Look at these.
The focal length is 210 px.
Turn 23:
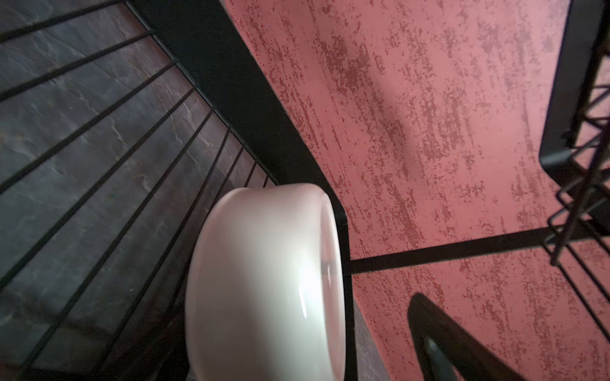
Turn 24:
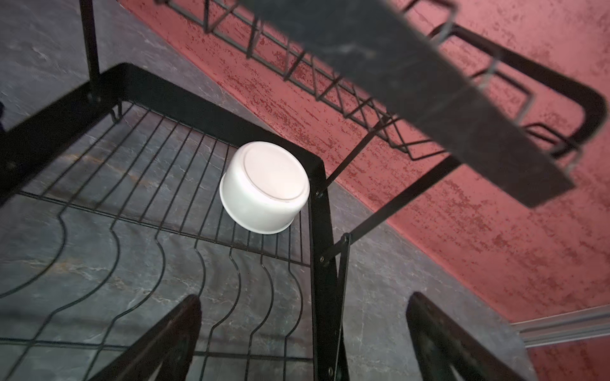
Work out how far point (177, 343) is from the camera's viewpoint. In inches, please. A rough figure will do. 3
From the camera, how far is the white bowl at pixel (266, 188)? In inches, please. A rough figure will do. 9
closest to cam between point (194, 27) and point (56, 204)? point (56, 204)
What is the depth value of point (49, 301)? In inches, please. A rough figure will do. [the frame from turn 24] 6
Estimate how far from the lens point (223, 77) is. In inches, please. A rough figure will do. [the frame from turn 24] 18
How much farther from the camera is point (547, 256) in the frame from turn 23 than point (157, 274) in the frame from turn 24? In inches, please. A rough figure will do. 3
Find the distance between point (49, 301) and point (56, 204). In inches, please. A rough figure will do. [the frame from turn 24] 3
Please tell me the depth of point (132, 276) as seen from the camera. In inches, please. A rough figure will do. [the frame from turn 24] 8
